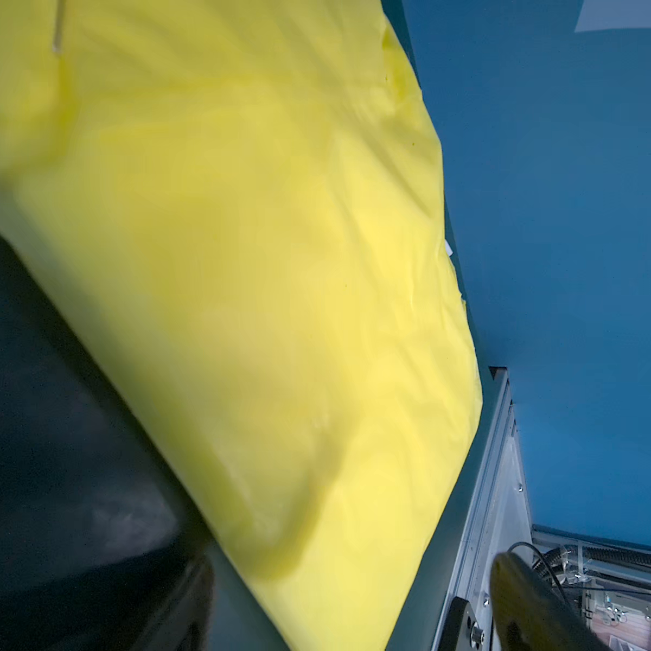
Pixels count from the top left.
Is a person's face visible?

No, none is visible.

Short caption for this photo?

Yellow sheet-like material beside a blue surface

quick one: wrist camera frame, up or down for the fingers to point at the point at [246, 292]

Up in the wrist-cam view.

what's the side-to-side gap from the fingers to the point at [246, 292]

Approximately 3 cm to the left.

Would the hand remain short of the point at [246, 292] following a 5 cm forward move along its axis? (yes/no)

no

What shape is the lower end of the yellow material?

Tapering, like a corner

